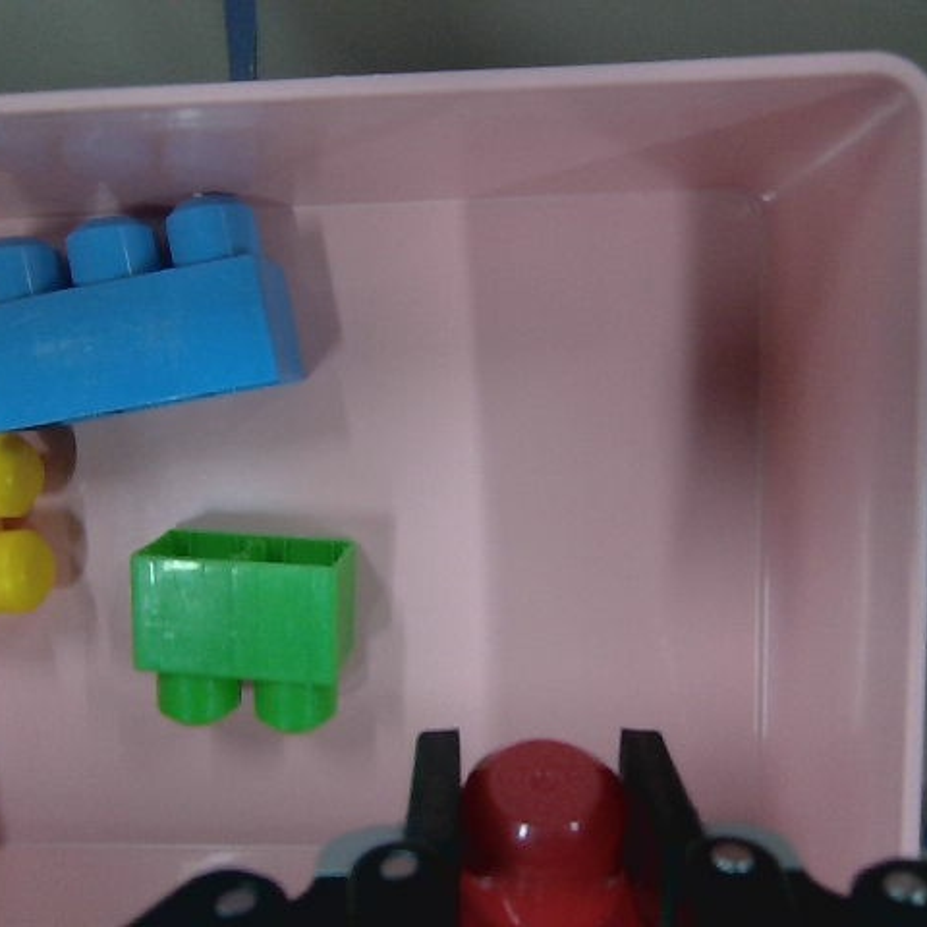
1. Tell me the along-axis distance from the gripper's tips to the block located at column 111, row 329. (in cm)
11.6 cm.
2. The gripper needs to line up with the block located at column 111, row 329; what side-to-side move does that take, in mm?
120 mm to the left.
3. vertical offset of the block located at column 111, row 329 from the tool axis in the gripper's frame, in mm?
85 mm up.
